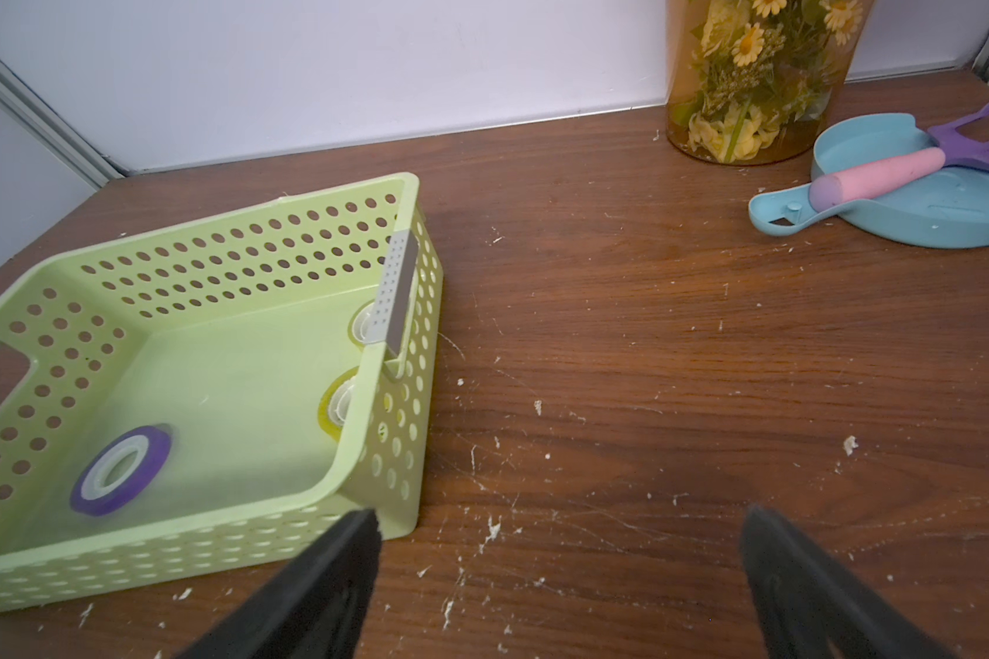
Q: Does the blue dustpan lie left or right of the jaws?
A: Right.
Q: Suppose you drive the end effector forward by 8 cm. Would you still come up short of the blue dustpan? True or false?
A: True.
